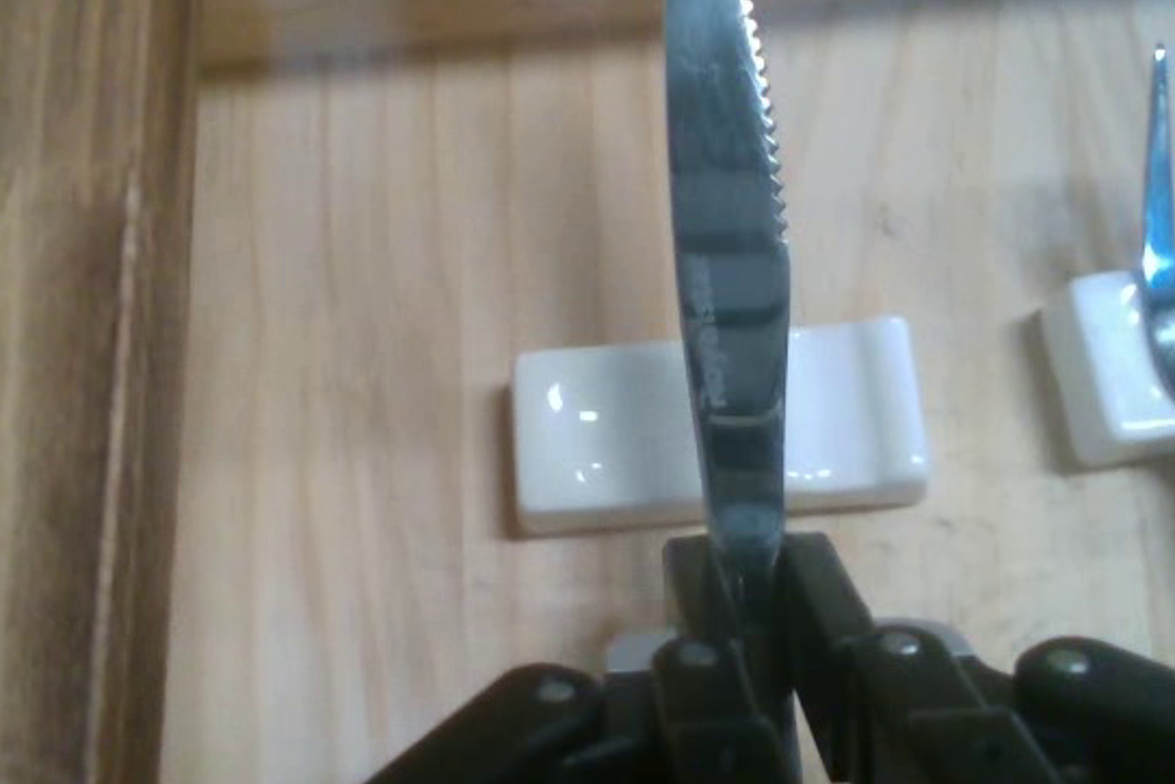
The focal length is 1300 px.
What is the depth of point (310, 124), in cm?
27.3
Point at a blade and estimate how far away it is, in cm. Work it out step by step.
Position in the image: (723, 148)
Edges: (676, 241), (782, 231)
Size in pixels = sqrt((782 - 676)**2 + (241 - 231)**2) = 106 px
Actual size ~ 1.3 cm
Distance from the camera = focal length * actual size / size in pixels = 1300 * 1.3 / 106 = 15.9 cm
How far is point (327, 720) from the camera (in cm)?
24.1
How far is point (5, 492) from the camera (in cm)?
14.8
